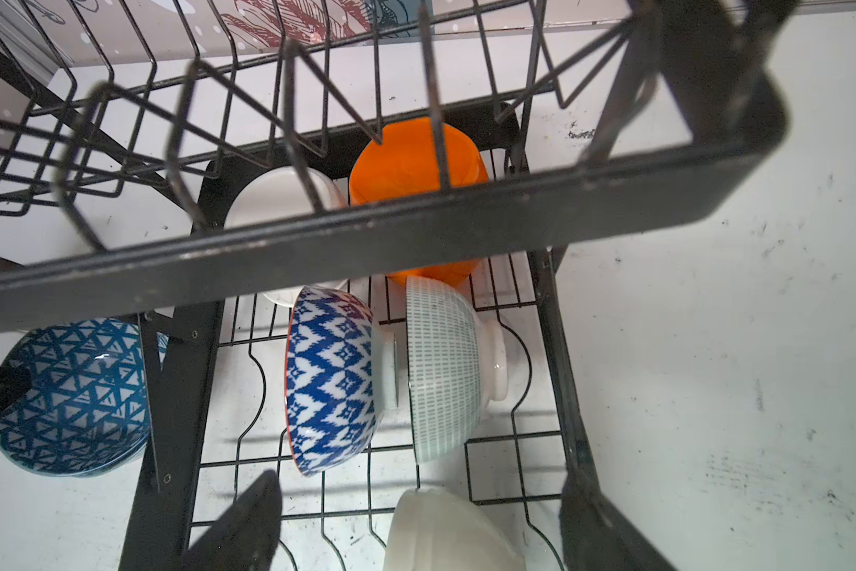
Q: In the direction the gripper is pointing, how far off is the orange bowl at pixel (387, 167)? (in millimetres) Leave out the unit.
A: 197
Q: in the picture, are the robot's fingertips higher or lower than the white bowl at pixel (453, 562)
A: higher
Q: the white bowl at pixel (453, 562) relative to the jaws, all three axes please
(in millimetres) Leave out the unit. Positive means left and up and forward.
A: -16, -92, 30
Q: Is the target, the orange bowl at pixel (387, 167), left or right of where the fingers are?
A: left
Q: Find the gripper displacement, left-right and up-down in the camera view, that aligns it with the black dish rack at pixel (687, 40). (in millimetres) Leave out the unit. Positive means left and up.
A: -54, 97
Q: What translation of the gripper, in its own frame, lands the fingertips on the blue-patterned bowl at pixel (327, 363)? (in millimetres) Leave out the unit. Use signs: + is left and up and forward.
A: 49, -35, 94
